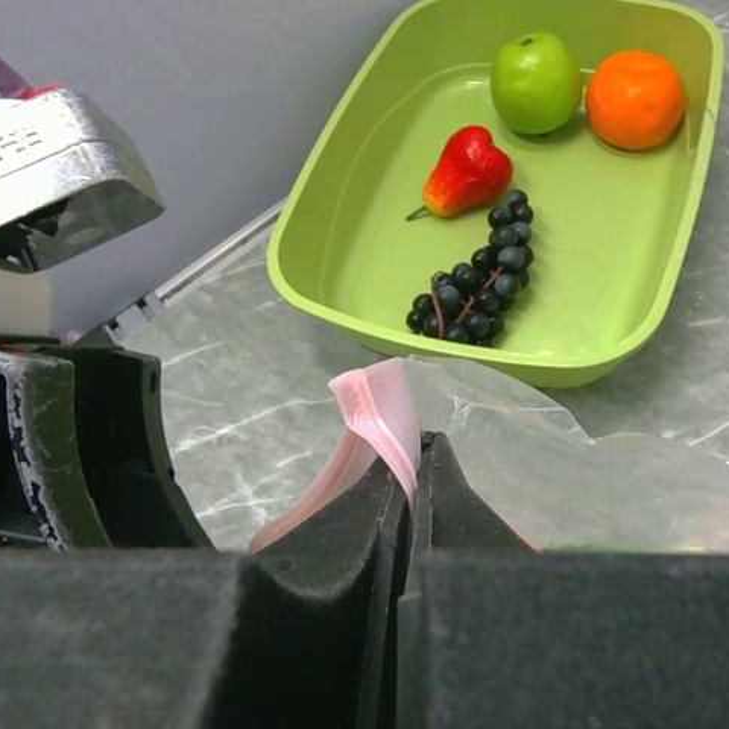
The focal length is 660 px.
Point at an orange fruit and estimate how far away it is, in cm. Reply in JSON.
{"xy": [634, 90], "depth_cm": 52.3}
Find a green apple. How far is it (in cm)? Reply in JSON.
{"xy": [535, 64], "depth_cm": 52.8}
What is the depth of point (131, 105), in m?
0.496
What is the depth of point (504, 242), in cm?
48.2
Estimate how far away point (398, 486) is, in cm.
10.8
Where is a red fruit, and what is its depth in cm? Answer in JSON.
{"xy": [468, 183], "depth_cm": 52.0}
